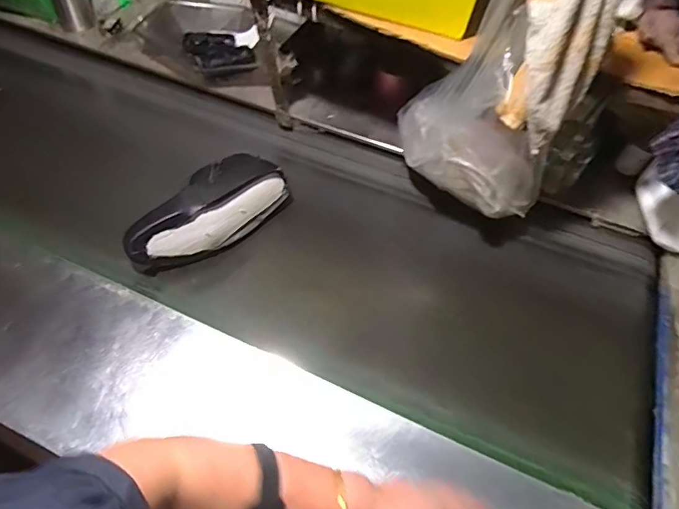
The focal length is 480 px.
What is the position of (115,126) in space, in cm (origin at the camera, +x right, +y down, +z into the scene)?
(-59.4, -33.9, 123.3)

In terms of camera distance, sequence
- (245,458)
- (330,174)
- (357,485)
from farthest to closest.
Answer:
(330,174)
(357,485)
(245,458)

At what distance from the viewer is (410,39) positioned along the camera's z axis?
2.282ft

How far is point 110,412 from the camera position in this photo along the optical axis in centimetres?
57.9

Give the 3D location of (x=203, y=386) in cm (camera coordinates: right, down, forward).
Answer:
(-17.9, 17.3, 61.4)

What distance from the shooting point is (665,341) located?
29.13 inches

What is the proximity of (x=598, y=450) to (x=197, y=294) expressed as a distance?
67.5 cm

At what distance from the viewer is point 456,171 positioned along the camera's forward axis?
740mm

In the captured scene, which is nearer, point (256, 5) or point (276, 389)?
point (276, 389)

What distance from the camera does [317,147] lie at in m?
0.96

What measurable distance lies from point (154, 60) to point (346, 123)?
0.49m

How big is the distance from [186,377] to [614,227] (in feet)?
2.46

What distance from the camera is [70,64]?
3.418 feet

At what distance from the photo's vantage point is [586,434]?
0.76 meters

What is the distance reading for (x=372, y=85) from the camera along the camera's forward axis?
103.1 centimetres

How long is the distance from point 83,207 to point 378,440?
3.950ft

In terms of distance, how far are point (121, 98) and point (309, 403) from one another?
3.027ft

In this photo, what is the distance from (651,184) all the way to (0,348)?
41.37 inches

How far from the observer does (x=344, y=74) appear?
1.03 m

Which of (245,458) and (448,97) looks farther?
(448,97)

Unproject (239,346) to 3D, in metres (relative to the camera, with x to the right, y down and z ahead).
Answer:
(-0.138, 0.126, 0.643)

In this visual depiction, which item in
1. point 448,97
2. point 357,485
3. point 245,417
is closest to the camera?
point 357,485

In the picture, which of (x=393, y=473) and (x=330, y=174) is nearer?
(x=393, y=473)
